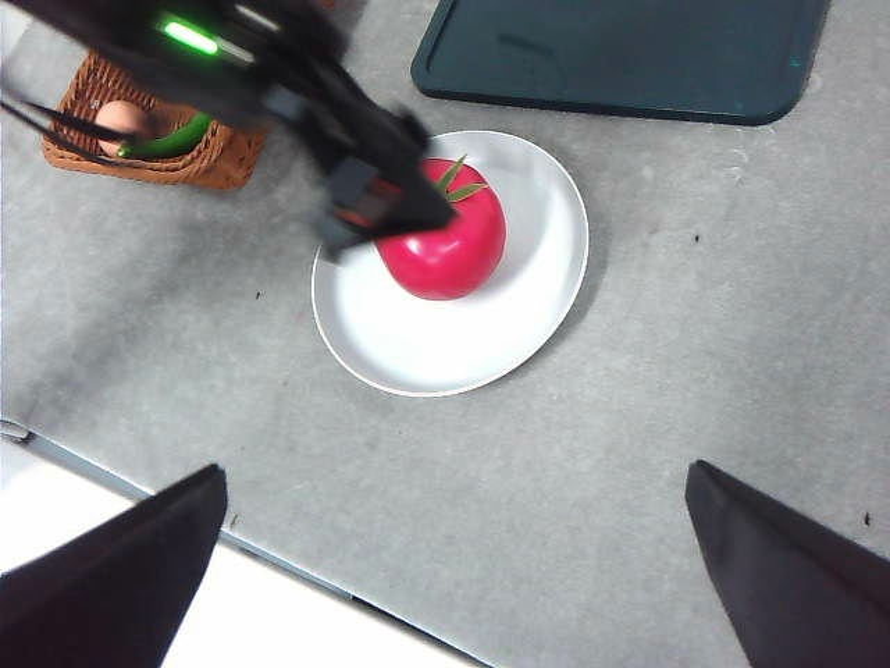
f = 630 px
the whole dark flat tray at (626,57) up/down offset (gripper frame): 9.1 cm up
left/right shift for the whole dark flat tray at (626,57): 11.2 cm to the right
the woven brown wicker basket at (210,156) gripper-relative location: 17.1 cm to the left, then 2.8 cm up, then 34.8 cm forward
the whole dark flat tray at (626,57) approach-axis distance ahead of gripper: 34.8 cm
